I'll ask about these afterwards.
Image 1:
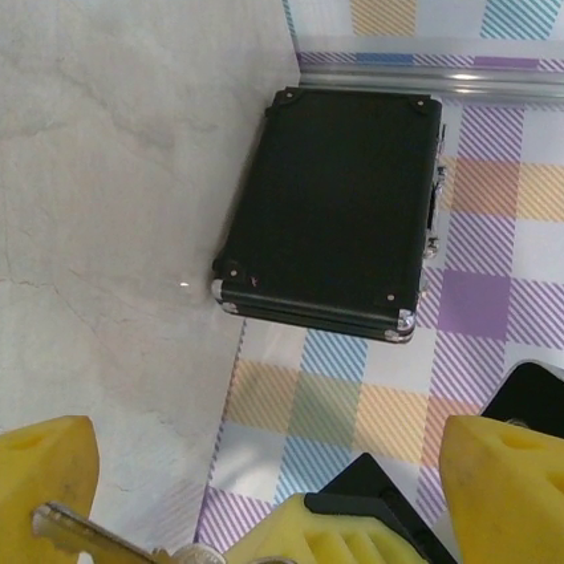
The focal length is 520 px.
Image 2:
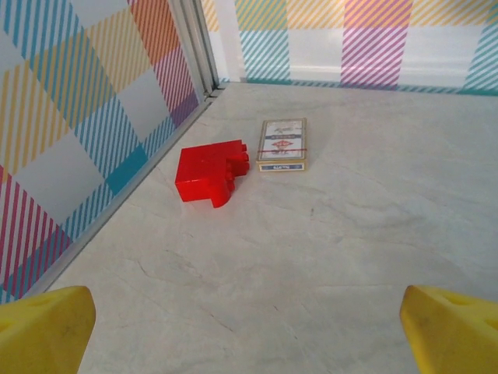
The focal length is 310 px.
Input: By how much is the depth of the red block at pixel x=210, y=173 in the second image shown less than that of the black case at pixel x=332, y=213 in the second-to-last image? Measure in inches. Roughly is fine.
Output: 8 in
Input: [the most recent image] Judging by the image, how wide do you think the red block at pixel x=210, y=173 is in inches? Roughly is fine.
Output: 4 in
